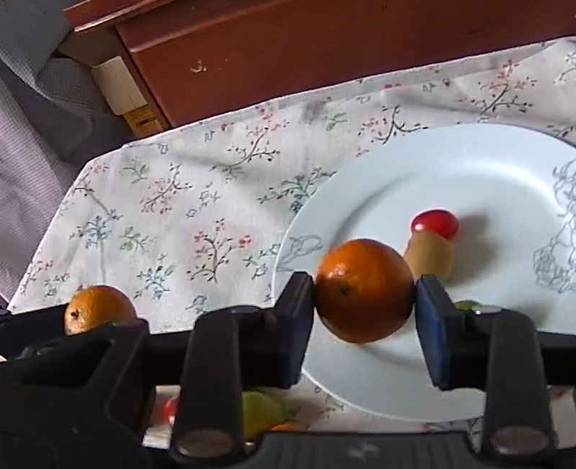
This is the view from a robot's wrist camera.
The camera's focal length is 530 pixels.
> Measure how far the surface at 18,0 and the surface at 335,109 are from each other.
I'd say 45.5 centimetres.
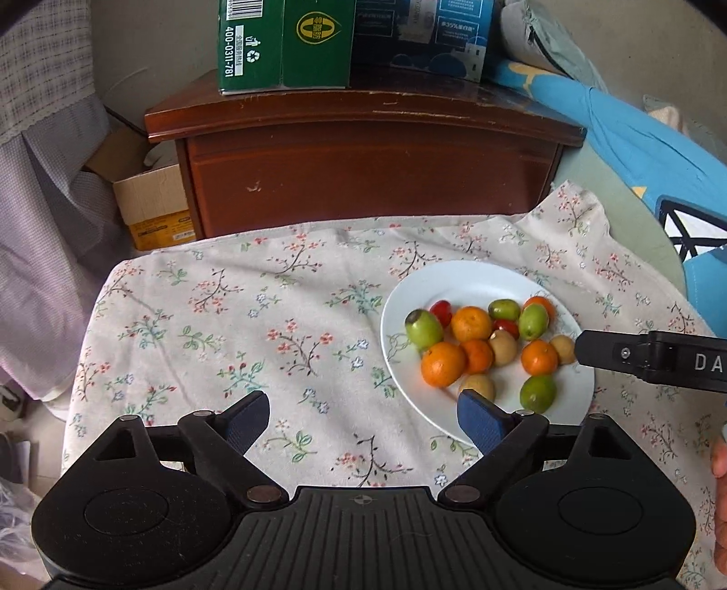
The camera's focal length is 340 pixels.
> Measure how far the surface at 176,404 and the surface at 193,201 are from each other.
I'd say 20.4 centimetres.
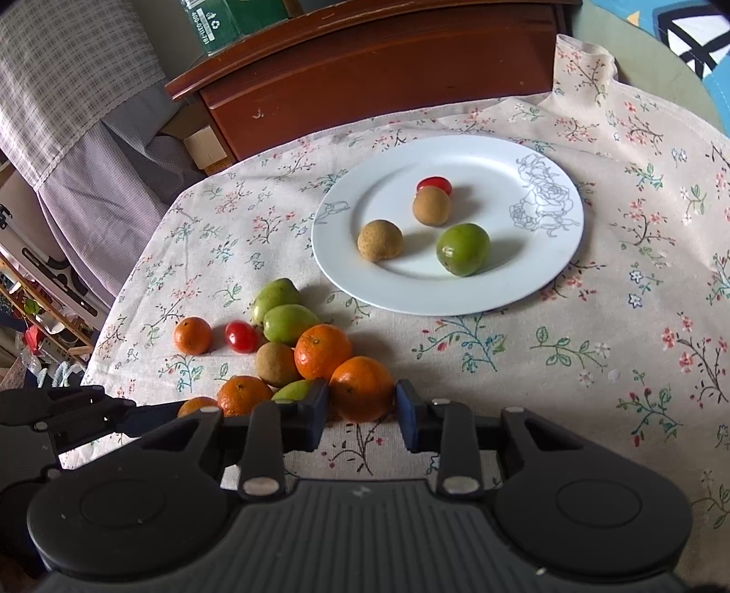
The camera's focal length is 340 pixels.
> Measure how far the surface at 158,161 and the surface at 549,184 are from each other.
I'd say 59.4 centimetres.
